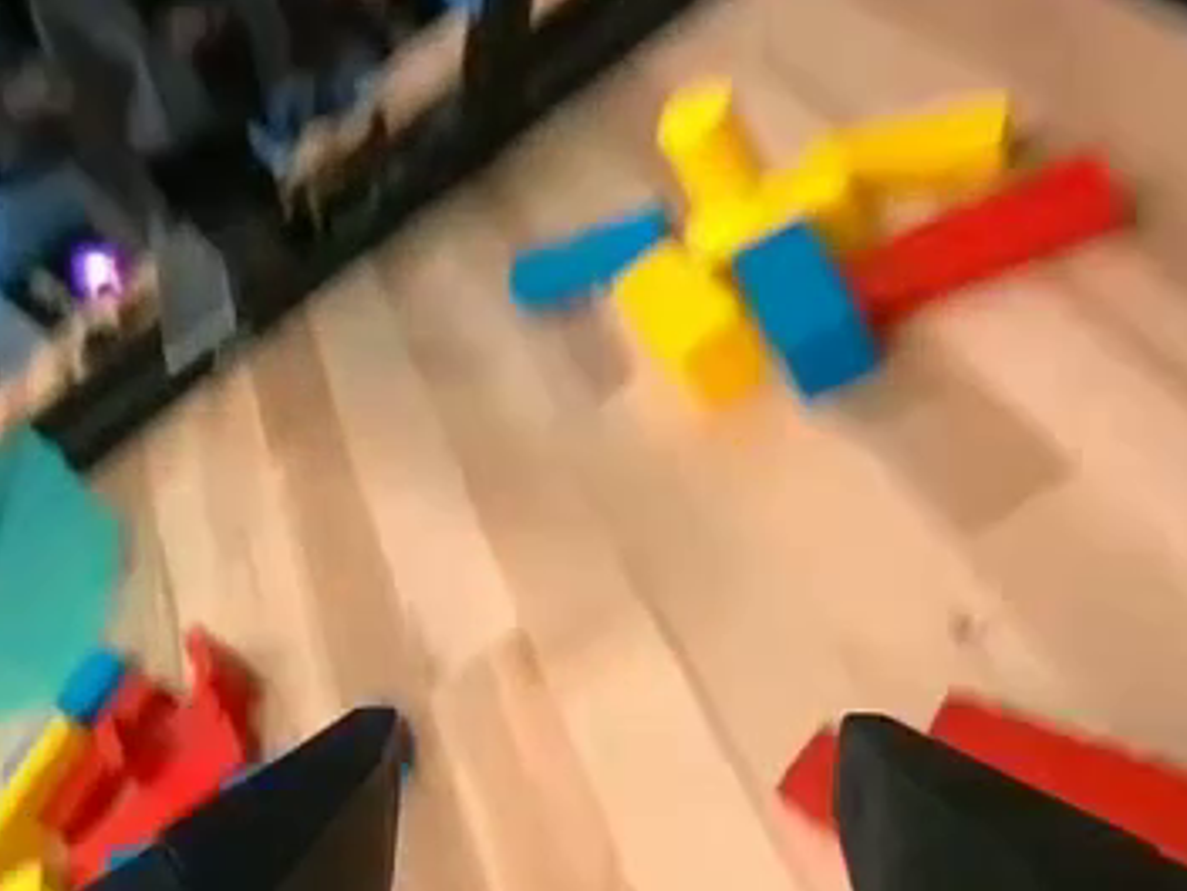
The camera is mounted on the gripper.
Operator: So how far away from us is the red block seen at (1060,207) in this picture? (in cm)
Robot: Approximately 35.8 cm.
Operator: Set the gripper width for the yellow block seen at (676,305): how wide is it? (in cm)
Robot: Approximately 3.8 cm.
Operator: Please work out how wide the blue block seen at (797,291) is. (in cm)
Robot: Approximately 3.2 cm.
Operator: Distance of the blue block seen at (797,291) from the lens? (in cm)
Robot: Approximately 37.7 cm.
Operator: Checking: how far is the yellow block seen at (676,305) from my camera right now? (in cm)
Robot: Approximately 40.8 cm.
